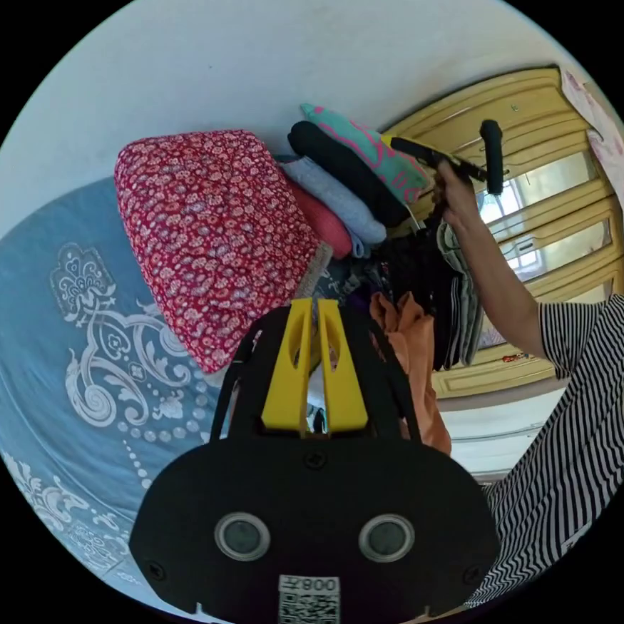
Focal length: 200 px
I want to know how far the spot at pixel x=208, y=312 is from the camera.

0.587 m

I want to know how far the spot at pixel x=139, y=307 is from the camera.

0.607 m

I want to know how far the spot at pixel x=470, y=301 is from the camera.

1.094 m

